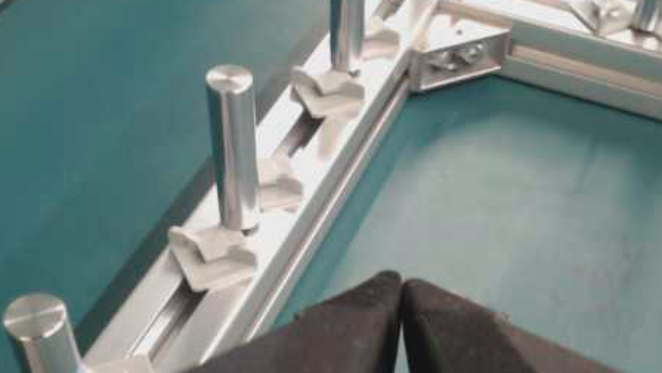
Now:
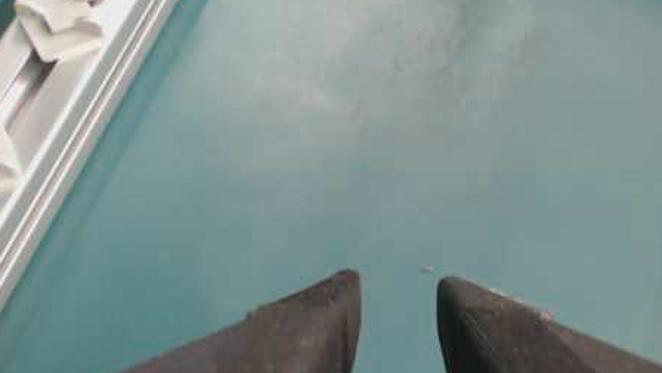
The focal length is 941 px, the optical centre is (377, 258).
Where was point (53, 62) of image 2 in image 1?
[204, 292]
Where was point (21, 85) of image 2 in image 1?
[168, 315]
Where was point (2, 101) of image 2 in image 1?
[148, 331]
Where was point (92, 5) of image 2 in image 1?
[246, 234]
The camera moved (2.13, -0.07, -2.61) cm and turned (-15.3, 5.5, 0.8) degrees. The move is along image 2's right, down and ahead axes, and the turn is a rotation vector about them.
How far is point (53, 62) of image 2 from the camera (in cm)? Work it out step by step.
In image 1: (204, 292)
Lens distortion: small
Corrected for the turn = (204, 292) rotated by (15.3, -5.5, -0.8) degrees = (101, 38)
Shift in x = 101 - 53 = 48 px
Pixels from centre = 101 - 377 = -276 px
Depth = (focal length × move right - pixels from centre × move ahead) / shift = (941 × 2.13 - (-276) × (-2.61)) / 48 = (2004.33 - 720.36) / 48 = 1283.97 / 48 = 26.7 cm
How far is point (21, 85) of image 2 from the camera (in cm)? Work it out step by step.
In image 1: (168, 315)
Lens distortion: small
Corrected for the turn = (168, 315) rotated by (15.3, -5.5, -0.8) degrees = (64, 63)
Shift in x = 64 - 21 = 43 px
Pixels from centre = 64 - 377 = -313 px
Depth = (focal length × move right - pixels from centre × move ahead) / shift = (941 × 2.13 - (-313) × (-2.61)) / 43 = (2004.33 - 816.93) / 43 = 1187.4 / 43 = 27.6 cm
